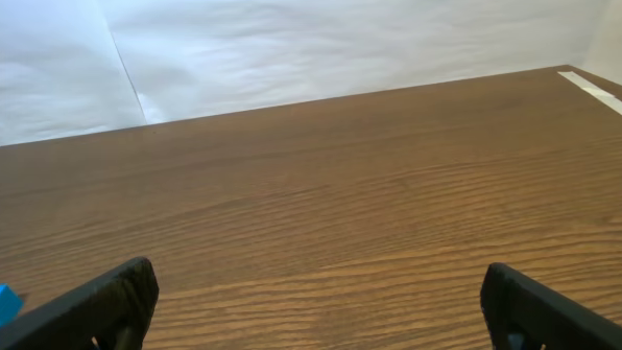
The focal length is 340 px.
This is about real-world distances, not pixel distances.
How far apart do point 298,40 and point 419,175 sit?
0.310 m

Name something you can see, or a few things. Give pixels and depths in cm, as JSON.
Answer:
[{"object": "white wall", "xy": [296, 35], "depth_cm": 55.7}, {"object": "pale strip", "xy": [611, 100], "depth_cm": 51.1}]

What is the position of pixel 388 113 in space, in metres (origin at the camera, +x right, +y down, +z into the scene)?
(0.127, -0.101, 0.554)

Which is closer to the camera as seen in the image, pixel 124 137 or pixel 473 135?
pixel 473 135

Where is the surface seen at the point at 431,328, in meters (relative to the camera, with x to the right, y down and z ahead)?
(0.090, 0.115, 0.251)

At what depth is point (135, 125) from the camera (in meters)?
0.617

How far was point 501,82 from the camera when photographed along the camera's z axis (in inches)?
24.13

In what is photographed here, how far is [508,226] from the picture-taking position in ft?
1.073

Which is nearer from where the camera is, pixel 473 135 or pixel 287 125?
pixel 473 135

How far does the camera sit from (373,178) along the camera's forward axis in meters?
0.414

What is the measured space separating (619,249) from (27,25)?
30.70 inches

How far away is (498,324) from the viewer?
0.087m

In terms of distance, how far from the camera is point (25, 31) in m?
0.515

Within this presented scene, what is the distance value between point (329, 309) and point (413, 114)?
0.369m

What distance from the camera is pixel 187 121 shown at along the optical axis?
60.8 cm

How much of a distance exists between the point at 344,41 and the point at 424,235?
37.8cm

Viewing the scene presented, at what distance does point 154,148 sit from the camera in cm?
53.8

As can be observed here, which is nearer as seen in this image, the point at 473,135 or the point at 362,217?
the point at 362,217
